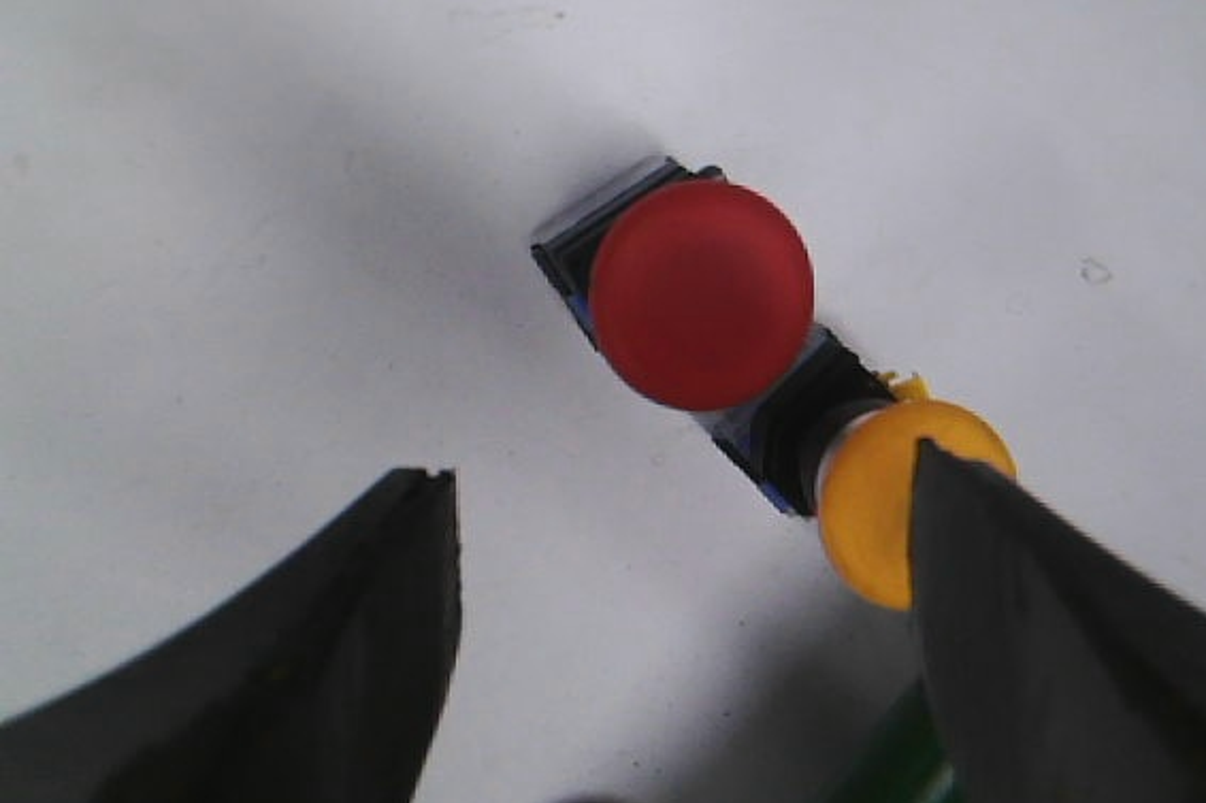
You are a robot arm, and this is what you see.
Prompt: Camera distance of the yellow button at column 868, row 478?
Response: Roughly 18.7 cm from the viewpoint.

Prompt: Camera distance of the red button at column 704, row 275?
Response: Roughly 17.2 cm from the viewpoint.

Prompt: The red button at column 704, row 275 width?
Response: Maybe 3.8 cm.

